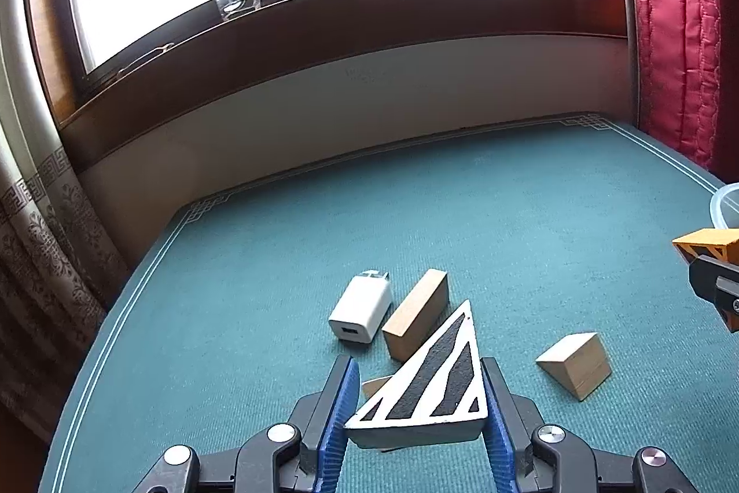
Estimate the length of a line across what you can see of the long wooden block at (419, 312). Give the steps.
True size ≈ 6.1 cm
Opposite edges: (389, 351), (447, 278)
Size in pixels = √((447 − 389)² + (351 − 278)²) = 93 px
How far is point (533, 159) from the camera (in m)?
0.411
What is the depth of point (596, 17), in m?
0.420
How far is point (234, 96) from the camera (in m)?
0.443
